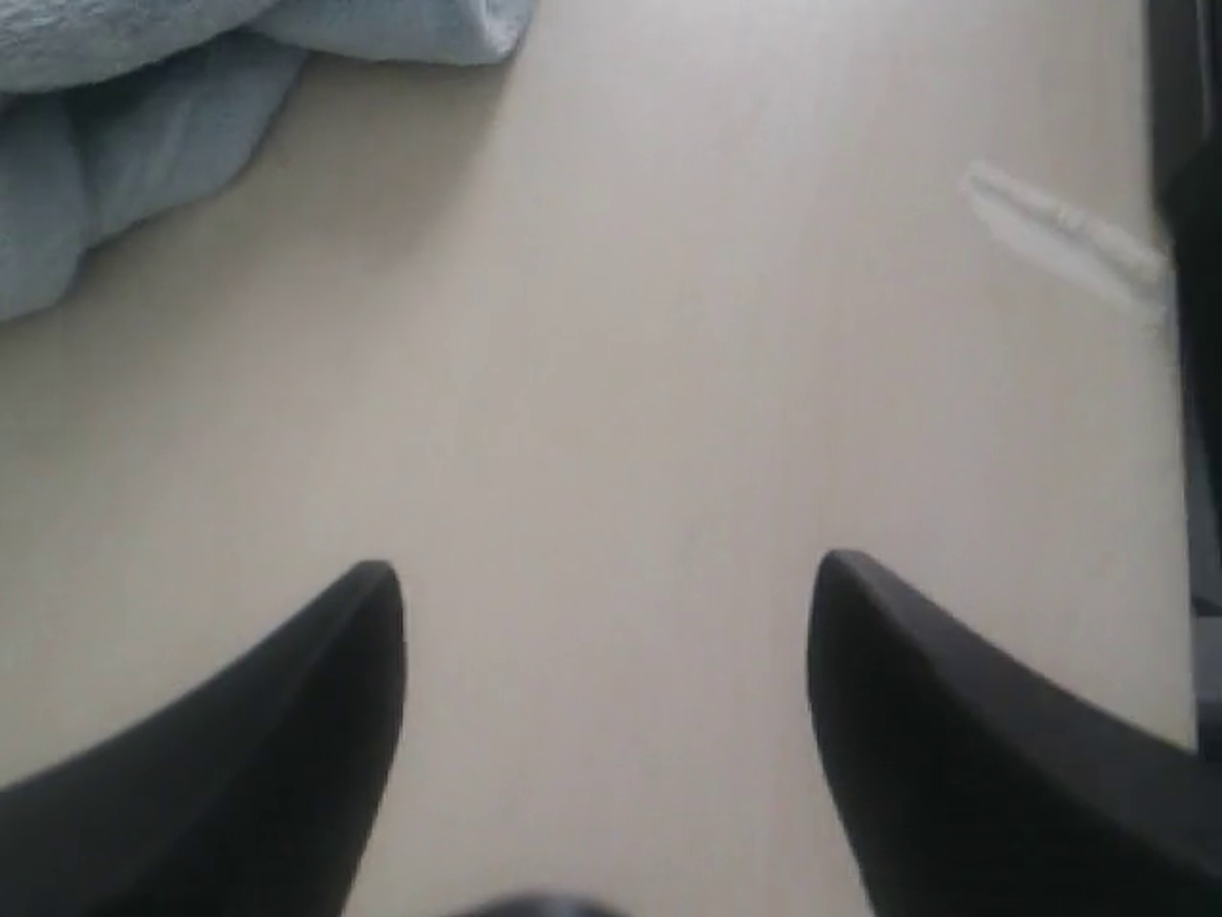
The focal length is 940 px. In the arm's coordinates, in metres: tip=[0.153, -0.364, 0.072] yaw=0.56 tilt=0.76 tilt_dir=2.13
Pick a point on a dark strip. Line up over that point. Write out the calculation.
Dark strip: at (1182, 289)
Where the gripper would land: (615, 729)
Error right in the picture: about 0.148 m
Error up in the picture: about 0.109 m
Picture right, in the arm's axes = (cos(yaw), sin(yaw)) = (cos(0.56), sin(0.56)) = (0.847, 0.531)
Picture up, in the arm's axes = (-sin(yaw), cos(yaw)) = (-0.531, 0.847)
Move = error right * picture right + error up * picture up = 0.148 * (0.847, 0.531) + 0.109 * (-0.531, 0.847) = (0.067, 0.171) m
Goal = tip + move = (0.153, -0.364) + (0.067, 0.171) = (0.220, -0.193) m
Length of the move = sqrt(0.067^2 + 0.171^2) = 0.184 m
Lined up before the move (within 0.02 m)? 0.184 >= 0.02, so no
